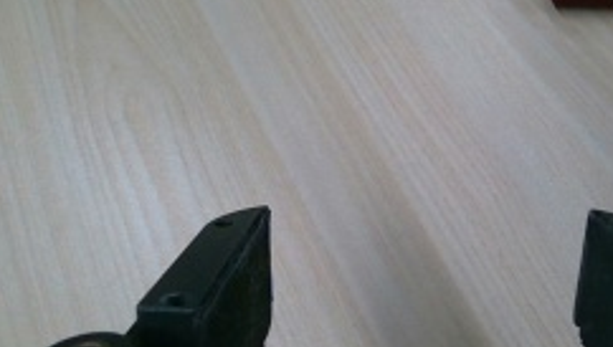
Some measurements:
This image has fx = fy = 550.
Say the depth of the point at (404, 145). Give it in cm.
16.9 cm
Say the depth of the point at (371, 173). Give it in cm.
16.8 cm
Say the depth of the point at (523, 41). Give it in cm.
17.2 cm
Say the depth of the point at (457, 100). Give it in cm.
17.0 cm
